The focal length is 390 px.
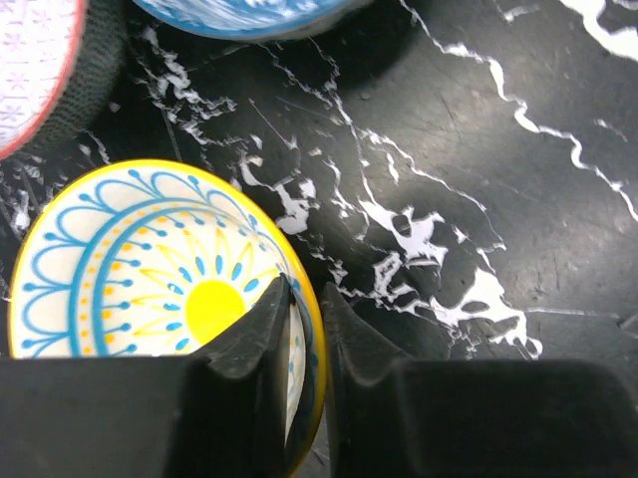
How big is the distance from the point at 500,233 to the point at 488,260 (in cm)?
1.1

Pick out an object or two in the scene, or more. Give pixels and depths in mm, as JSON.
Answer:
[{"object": "yellow-rimmed bowl", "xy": [139, 269], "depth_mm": 170}]

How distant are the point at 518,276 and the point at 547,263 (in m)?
0.011

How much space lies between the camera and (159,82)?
0.177 meters

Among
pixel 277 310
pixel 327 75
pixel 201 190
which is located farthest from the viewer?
pixel 327 75

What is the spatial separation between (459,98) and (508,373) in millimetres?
137

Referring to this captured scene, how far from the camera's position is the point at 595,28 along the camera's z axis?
5.25 inches

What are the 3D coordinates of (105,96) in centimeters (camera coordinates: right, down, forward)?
(-8.3, -5.8, 15.5)

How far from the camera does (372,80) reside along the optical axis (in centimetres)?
15.4

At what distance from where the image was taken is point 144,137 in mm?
182

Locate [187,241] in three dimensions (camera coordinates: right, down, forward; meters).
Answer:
(-0.053, 0.000, 0.166)

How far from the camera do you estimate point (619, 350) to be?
141 mm

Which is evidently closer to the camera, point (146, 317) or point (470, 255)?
point (470, 255)

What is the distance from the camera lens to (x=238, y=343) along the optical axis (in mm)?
86

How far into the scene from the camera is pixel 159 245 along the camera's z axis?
0.168 metres

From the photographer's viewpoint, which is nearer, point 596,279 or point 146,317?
point 596,279

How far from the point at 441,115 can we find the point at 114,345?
0.165 metres

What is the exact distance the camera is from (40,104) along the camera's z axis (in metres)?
0.127
